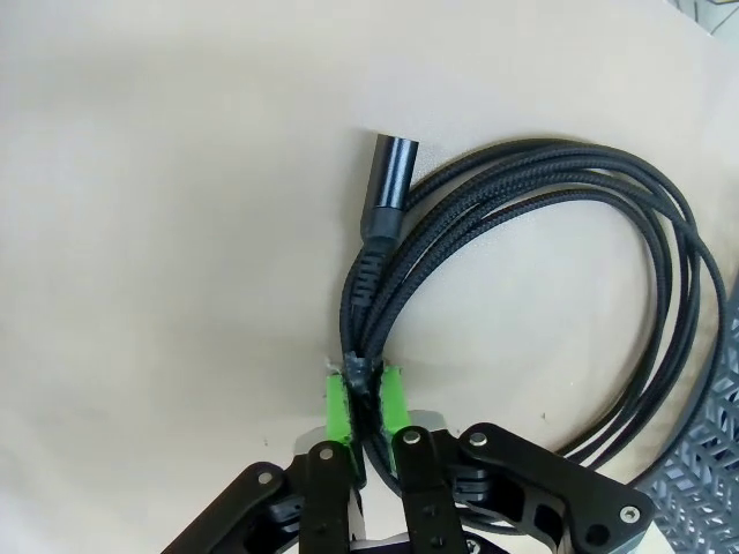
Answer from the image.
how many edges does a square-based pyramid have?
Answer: A square-based pyramid has eight edges.
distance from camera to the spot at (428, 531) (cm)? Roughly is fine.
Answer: 7cm from the camera.
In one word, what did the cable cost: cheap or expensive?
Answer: Unknown
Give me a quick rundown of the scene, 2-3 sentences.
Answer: A black gripper with green fingertips is holding a coiled black braided cable over a pale, mostly bare surface. One end of the cable has a shiny dark cylindrical connector pointing away from the gripper. Part of a grey-blue perforated plastic item, probably a basket, shows at the right edge.
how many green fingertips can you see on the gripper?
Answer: There are two green fingertips.
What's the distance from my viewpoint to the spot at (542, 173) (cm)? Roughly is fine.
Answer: Close to 13cm.
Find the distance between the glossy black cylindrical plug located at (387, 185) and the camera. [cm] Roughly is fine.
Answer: The glossy black cylindrical plug located at (387, 185) sits about 12cm away.
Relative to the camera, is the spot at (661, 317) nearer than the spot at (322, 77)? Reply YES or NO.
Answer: NO
